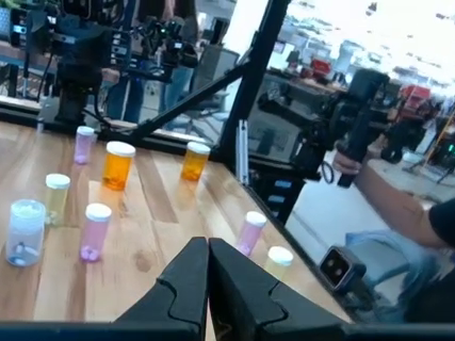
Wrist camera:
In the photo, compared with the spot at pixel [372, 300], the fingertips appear higher.
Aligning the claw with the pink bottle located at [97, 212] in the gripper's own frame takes 10.1 centimetres to the left and 8.8 centimetres down.
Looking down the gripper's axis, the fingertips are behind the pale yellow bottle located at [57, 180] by 30.5 centimetres.
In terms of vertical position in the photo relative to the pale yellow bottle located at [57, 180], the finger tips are further down.
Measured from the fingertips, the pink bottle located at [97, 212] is 27.9 centimetres away.
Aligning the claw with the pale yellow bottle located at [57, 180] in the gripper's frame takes 16.3 centimetres to the left and 7.1 centimetres down.
